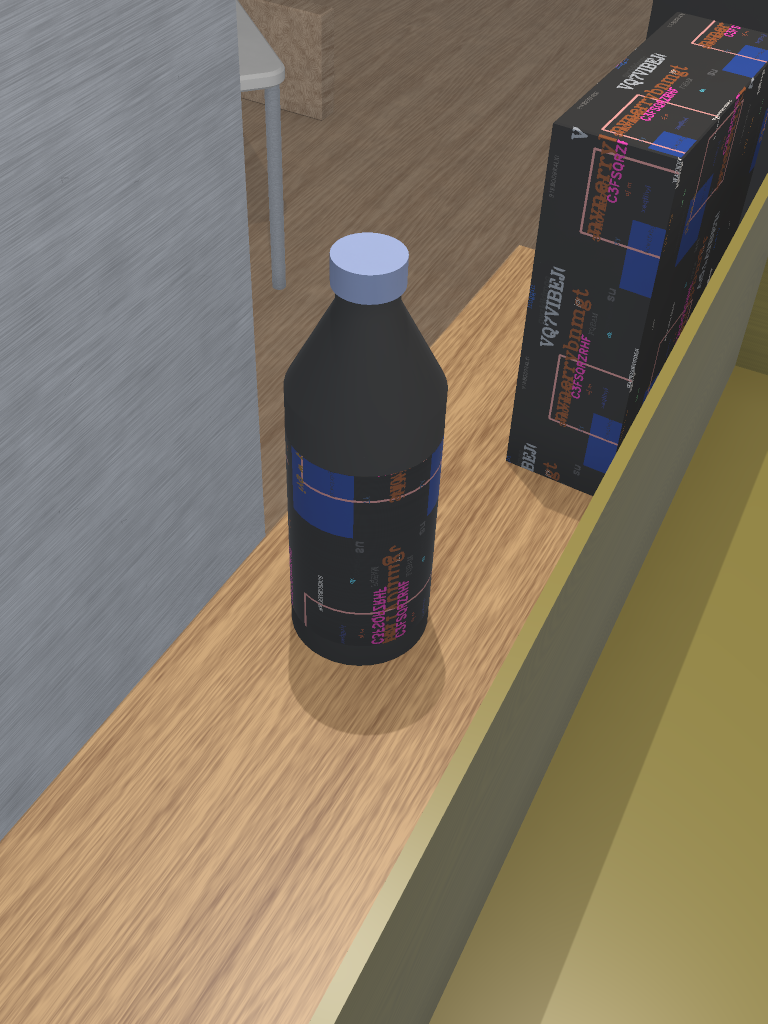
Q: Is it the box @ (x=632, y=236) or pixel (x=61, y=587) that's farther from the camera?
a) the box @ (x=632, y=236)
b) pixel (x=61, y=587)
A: b)
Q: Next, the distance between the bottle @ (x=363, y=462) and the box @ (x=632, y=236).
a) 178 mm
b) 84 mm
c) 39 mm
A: a)
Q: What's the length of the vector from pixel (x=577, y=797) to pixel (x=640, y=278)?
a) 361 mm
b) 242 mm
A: b)
